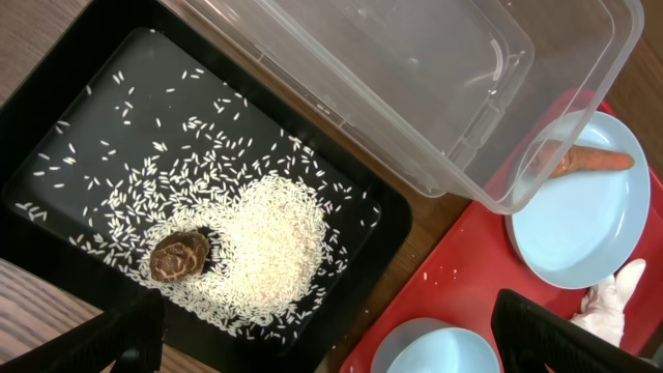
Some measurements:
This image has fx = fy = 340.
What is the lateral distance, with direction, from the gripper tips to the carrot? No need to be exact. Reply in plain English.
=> About 25 cm to the right.
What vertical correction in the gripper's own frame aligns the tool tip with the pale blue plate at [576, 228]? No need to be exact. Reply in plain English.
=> Move 13 cm down.
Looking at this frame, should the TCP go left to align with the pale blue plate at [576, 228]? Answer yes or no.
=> no
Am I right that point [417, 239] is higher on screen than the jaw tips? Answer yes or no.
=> Yes.
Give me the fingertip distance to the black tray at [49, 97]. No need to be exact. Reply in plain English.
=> About 24 cm.
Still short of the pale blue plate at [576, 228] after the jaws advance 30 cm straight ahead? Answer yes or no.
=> no
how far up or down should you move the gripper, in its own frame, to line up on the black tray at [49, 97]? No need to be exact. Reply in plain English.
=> It's 3 cm up.
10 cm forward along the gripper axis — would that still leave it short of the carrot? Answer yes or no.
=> yes
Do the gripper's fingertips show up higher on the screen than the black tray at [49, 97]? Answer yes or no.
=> No.
